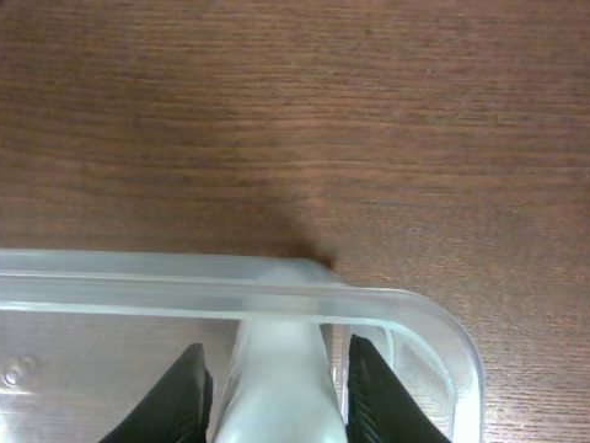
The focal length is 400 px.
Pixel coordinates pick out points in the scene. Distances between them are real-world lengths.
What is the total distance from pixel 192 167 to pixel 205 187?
11mm

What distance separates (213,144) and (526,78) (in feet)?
0.46

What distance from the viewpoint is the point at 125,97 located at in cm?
16.9

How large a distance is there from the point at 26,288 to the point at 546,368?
213mm

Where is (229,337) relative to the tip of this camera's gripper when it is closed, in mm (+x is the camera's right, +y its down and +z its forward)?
(-21, 19, 87)

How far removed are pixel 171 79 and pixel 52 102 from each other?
2.15 inches

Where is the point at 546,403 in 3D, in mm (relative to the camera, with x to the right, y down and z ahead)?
(115, 84, 194)

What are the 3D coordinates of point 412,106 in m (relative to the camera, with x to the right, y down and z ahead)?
(0.051, -0.050, 0.180)

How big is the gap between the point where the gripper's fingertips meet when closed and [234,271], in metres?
0.08

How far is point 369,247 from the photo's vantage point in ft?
0.60

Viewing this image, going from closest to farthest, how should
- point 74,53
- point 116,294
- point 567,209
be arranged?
point 116,294 → point 74,53 → point 567,209

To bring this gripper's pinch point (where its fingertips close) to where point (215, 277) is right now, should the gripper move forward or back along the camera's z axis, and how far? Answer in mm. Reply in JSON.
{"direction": "forward", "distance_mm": 76}

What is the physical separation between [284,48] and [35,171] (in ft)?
0.41

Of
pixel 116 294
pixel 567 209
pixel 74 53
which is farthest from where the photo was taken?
pixel 567 209

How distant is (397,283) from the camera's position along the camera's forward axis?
0.18 metres

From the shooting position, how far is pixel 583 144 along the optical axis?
0.612 feet

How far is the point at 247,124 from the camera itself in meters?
0.17

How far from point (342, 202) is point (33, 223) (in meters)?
0.14

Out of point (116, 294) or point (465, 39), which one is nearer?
point (116, 294)

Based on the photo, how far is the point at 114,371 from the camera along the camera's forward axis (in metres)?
0.18

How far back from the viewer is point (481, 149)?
0.602ft

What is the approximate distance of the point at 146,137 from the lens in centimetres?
17.1

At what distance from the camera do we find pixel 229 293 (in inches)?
3.29

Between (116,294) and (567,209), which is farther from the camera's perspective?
(567,209)

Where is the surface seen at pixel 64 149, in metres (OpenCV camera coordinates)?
(-0.103, -0.032, 0.169)

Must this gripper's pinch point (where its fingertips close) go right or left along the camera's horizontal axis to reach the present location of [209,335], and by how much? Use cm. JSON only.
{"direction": "left", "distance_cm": 3.0}
